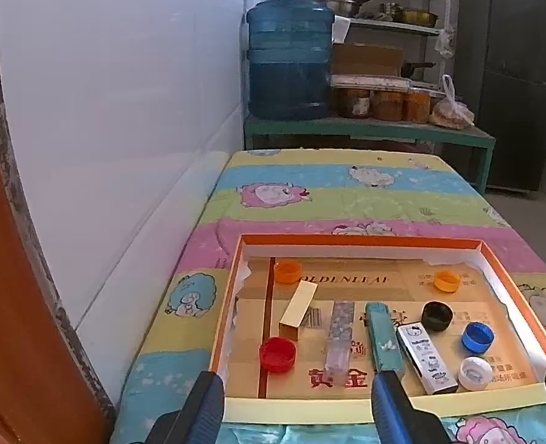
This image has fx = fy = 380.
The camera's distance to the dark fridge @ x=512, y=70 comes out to 168.7 cm.
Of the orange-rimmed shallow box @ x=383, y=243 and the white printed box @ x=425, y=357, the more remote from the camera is the orange-rimmed shallow box.
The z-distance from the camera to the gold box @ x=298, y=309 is 32.7 cm.
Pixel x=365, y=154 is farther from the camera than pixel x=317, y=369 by 54.7 cm.
